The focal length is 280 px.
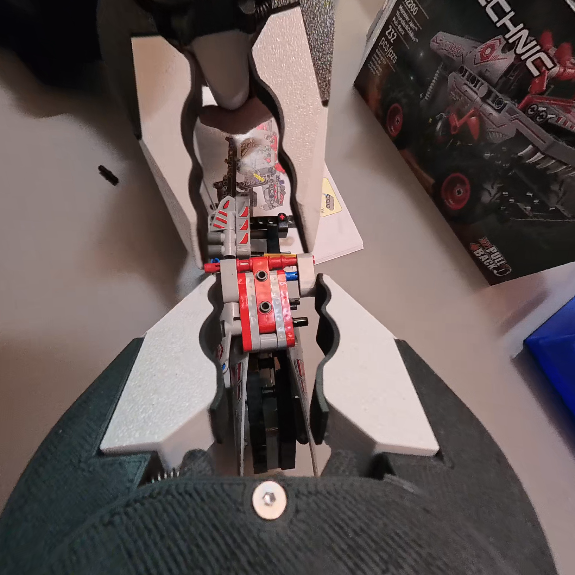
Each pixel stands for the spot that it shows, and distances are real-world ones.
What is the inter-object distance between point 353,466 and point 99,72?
34.6 centimetres

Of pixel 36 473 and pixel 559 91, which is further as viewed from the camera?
pixel 559 91

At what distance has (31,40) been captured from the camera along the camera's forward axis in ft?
0.75

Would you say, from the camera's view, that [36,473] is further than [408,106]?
No

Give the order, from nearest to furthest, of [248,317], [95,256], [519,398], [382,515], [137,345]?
[382,515]
[137,345]
[248,317]
[95,256]
[519,398]

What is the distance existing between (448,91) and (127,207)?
0.28 meters

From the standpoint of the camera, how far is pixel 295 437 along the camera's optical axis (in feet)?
0.51

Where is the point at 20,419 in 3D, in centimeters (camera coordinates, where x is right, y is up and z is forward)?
(-16.9, -8.4, 16.3)

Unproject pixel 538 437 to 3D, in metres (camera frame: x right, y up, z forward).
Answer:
(0.230, -0.140, 0.271)

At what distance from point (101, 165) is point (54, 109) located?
65 mm

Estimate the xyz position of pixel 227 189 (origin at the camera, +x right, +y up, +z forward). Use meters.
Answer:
(-0.055, 0.085, 0.251)

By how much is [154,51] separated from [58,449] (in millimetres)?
155

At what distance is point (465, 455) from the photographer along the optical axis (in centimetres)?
6.1

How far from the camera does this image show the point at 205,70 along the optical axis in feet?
0.52

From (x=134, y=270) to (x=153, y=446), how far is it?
0.18 meters

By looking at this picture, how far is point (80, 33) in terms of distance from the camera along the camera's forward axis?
0.23 m

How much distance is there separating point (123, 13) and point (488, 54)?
24.8 centimetres

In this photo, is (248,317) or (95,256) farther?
(95,256)

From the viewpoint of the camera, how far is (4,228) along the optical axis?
19.1cm

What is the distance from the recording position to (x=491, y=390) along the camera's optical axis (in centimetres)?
27.0

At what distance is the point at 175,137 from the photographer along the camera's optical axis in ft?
0.43

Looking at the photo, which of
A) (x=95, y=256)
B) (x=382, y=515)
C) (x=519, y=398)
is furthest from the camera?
(x=519, y=398)

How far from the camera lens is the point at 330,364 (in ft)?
0.27
